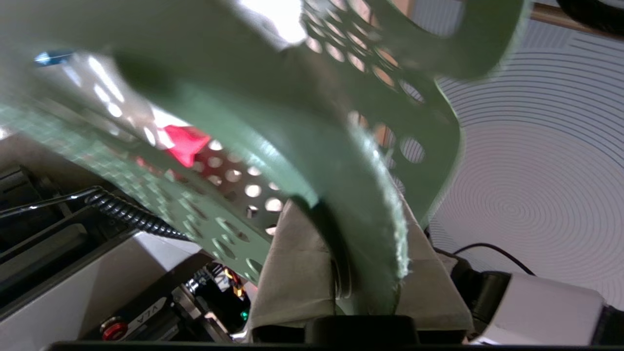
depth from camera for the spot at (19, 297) 11.8 in
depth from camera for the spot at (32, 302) 12.1 in
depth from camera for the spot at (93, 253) 13.4 in
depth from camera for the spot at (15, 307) 11.8 in
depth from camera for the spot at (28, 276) 11.9 in
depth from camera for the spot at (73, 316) 13.5 in
